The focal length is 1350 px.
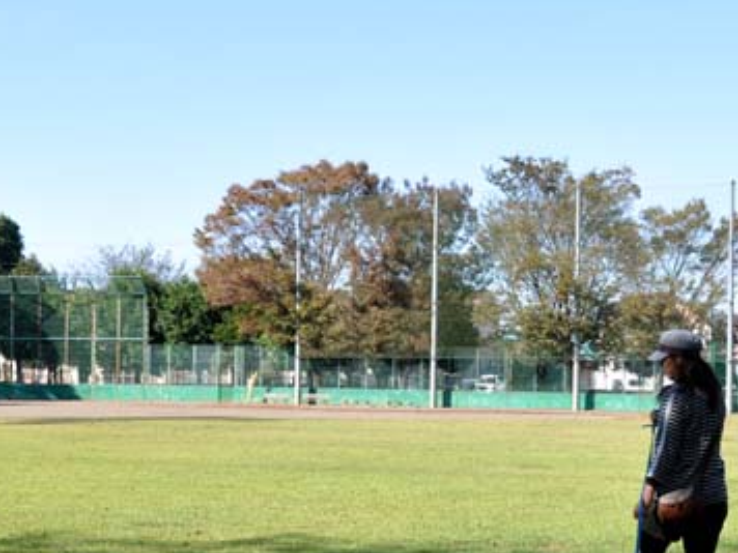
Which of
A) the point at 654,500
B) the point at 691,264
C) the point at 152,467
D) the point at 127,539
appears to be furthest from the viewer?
the point at 691,264

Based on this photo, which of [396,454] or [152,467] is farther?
[396,454]

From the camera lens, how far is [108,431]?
110 feet

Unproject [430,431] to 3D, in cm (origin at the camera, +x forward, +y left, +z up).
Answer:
(3666, -164, -419)

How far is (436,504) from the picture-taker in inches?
633

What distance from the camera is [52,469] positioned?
66.6ft

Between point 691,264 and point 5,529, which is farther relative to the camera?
point 691,264

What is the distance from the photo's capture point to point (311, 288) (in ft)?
225

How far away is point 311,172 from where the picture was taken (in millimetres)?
76709

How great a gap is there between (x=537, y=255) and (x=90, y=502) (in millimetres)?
51600

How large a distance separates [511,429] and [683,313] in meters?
29.3

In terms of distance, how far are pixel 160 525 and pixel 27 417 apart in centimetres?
3248

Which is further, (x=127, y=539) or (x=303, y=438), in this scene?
(x=303, y=438)

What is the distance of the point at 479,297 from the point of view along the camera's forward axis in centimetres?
7041

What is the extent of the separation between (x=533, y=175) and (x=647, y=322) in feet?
35.1

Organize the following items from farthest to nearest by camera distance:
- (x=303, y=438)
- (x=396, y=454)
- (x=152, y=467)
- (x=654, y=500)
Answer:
(x=303, y=438), (x=396, y=454), (x=152, y=467), (x=654, y=500)

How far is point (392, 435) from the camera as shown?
3372cm

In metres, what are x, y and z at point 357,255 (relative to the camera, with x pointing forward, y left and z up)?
(72.90, 0.63, 1.11)

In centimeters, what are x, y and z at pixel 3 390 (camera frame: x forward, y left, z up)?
(7188, 1978, -616)

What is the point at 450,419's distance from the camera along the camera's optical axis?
4810 cm

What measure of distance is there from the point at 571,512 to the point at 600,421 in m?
33.8

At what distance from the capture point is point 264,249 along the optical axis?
76.2 metres

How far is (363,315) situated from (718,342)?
17.5 m
